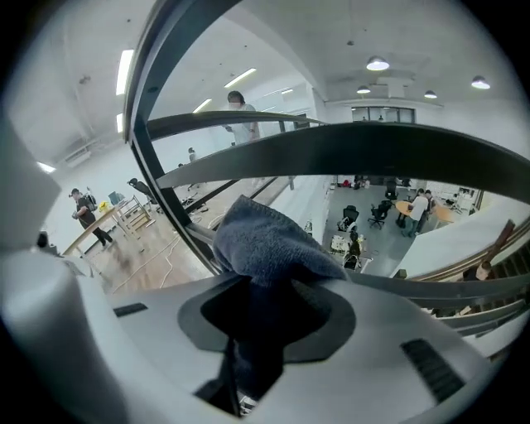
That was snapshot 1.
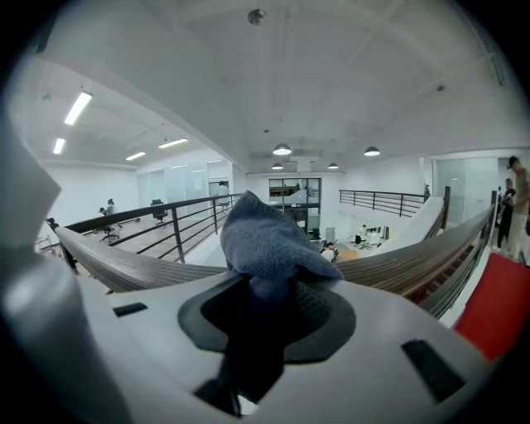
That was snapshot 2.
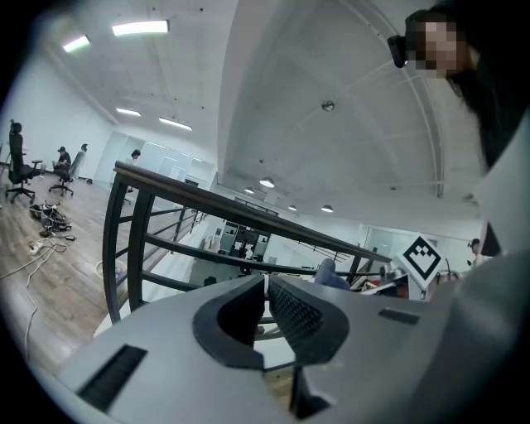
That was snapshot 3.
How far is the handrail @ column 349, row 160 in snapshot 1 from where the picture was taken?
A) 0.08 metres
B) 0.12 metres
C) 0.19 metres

A

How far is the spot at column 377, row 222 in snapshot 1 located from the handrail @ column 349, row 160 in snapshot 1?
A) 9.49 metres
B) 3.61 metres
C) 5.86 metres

C

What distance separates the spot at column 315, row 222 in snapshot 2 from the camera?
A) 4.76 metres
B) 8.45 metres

B

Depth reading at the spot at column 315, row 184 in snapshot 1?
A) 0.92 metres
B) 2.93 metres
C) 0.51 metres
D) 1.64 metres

D

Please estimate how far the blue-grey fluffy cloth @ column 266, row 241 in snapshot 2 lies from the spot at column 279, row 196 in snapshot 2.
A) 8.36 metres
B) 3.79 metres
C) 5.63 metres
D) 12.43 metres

A

